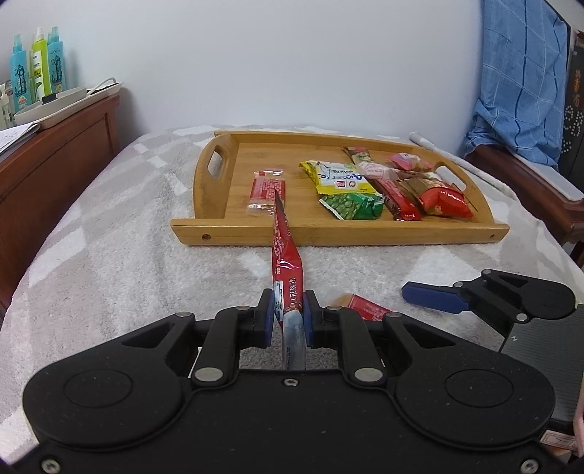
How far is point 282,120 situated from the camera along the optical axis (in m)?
0.63

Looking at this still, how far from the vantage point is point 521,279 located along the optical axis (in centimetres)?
13.8

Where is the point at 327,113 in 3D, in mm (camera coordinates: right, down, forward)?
(91, -290, 632)

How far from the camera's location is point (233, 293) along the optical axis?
20.5 centimetres

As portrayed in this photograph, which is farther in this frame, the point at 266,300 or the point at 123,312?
the point at 123,312

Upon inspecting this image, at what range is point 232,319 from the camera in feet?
0.30

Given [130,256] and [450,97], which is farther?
[450,97]

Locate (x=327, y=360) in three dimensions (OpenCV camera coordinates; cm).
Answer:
(2.5, 8.6, 16.4)

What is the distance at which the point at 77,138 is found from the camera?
0.35 metres

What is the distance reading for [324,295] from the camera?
211 mm

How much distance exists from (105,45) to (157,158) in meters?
0.40

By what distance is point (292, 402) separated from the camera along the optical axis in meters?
0.05

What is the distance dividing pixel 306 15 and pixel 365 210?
51.2 cm

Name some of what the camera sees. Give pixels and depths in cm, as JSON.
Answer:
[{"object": "bamboo tray", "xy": [329, 235], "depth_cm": 23.9}, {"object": "long red foil sachet", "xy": [285, 255], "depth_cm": 17.0}]

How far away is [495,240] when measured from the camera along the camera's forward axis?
270 millimetres

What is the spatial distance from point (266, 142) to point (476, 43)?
0.69m

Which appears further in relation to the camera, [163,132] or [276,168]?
[163,132]

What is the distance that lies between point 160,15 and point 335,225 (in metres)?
0.62
